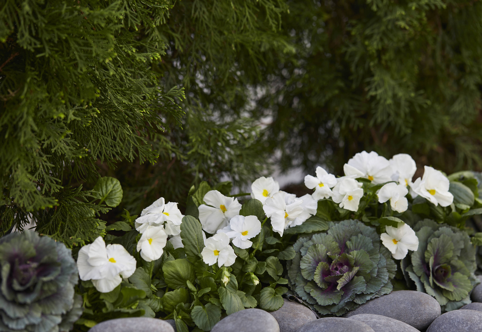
Query: How wide must the gripper open to fit around the ornamental cabbage located at <341, 267>? In centimeters, please. Answer in JSON.
Result: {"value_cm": 17.6}
Query: Judging by the image, how wide do you think the veined leaf located at <178, 273> is? In centimeters, please. Answer in JSON.
Result: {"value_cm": 4.4}
Query: What would you say the width of the green leaf located at <192, 238> is? In centimeters, please. Answer in JSON.
Result: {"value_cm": 3.4}
Query: Can you measure the ornamental cabbage located at <341, 267> to the green leaf located at <192, 238>? In centimeters, please. Answer in JSON.
Result: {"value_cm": 25.7}
